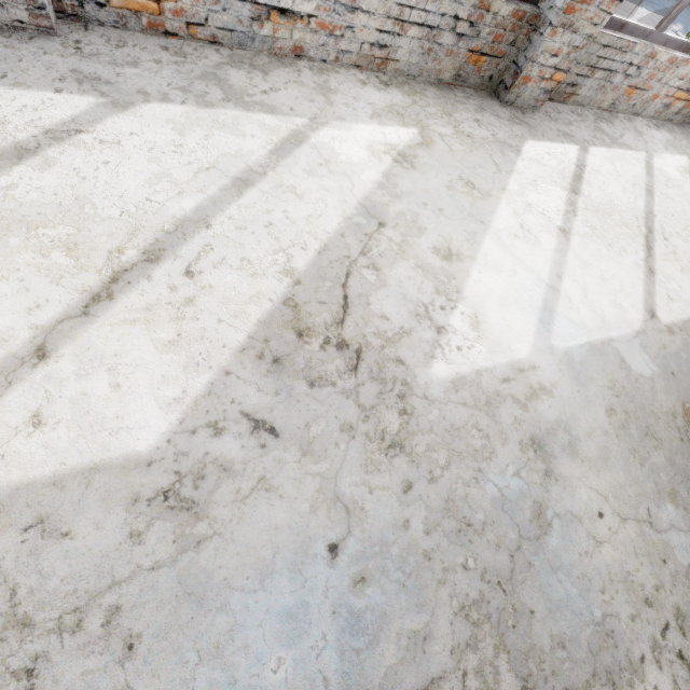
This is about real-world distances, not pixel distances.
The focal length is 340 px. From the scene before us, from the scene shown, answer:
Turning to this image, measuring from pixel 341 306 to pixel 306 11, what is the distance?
8.08 feet

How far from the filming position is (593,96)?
14.1 ft

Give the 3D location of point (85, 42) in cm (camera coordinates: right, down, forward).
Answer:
(-171, -200, 228)

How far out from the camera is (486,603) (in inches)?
60.5

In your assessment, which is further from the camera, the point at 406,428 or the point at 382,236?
the point at 382,236

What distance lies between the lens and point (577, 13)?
310 cm

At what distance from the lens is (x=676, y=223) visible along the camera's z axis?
12.3ft

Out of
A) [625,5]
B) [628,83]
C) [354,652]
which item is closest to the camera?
[354,652]

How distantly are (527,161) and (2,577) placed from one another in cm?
448

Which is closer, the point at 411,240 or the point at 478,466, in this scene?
the point at 478,466

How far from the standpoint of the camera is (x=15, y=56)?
2.06 meters

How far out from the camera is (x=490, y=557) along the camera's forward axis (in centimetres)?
163

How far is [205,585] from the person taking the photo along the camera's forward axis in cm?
127

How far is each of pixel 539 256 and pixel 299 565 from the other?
274 cm

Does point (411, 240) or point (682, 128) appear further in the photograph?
point (682, 128)

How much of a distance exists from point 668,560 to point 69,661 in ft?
9.18

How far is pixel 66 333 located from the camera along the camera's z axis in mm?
1498

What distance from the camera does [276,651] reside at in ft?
4.11

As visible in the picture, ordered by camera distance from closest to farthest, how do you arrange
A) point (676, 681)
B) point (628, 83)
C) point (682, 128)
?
1. point (676, 681)
2. point (628, 83)
3. point (682, 128)

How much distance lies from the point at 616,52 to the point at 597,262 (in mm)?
2794

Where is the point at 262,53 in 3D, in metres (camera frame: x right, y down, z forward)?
(-0.67, -2.39, 2.82)

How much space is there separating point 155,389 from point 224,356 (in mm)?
324

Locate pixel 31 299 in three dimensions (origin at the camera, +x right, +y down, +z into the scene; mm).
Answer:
(-1376, -201, 1516)
